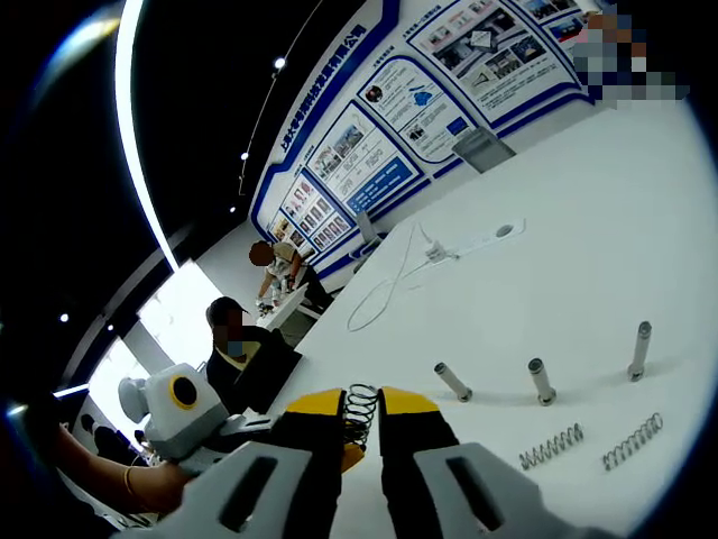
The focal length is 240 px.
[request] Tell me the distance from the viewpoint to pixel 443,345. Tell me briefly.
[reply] The depth is 0.30 metres.
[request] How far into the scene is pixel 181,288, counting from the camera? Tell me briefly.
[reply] I'd say 3.51 metres.
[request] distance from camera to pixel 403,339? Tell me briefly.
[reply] Somewhere near 0.38 metres.
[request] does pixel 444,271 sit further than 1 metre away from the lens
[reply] No.
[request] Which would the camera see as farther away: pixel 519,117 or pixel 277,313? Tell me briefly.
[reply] Pixel 277,313, it's more distant.
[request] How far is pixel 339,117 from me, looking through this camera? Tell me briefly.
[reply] Approximately 2.09 metres.
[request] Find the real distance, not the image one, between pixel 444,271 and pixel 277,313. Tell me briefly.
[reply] Looks like 1.98 metres.
